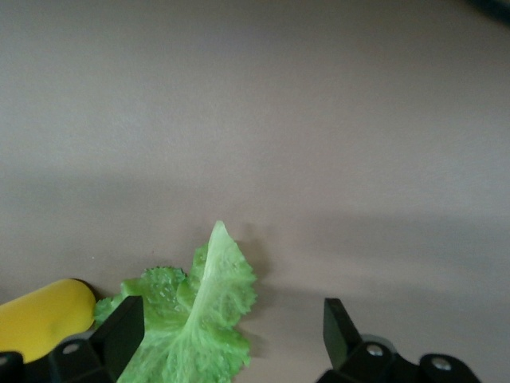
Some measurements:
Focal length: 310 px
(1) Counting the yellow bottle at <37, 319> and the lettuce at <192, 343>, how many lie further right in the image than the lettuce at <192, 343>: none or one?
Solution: None.
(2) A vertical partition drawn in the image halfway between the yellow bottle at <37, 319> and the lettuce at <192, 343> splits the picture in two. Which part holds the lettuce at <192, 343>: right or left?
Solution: Right.
